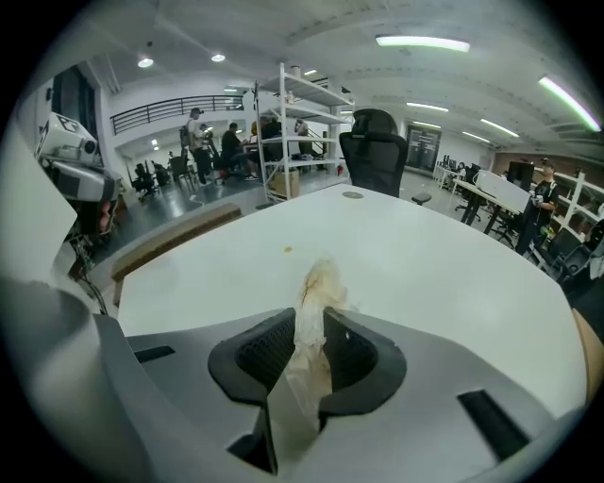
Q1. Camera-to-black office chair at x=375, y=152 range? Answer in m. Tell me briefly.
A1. Roughly 0.670 m from the viewpoint.

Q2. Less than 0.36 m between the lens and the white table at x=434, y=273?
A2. Yes

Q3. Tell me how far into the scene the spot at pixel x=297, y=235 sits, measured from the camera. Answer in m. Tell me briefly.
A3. The camera is 0.217 m from the spot at pixel x=297, y=235.

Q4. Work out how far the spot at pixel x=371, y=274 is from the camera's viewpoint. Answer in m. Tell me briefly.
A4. The depth is 0.151 m.

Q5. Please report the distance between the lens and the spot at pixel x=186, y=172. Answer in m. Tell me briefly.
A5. 2.400 m or so.

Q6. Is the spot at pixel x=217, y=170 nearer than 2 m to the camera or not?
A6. No

